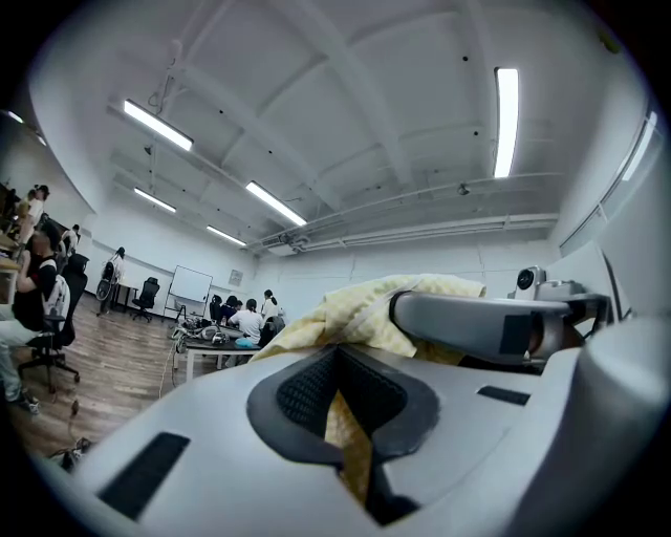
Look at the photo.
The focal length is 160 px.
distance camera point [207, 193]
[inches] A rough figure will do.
116 inches
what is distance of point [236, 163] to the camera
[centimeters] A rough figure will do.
236 centimeters
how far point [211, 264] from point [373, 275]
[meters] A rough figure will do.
4.81 meters
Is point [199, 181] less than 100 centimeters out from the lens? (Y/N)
N
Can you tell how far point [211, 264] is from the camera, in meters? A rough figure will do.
4.27 meters
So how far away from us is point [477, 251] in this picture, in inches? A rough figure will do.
82 inches
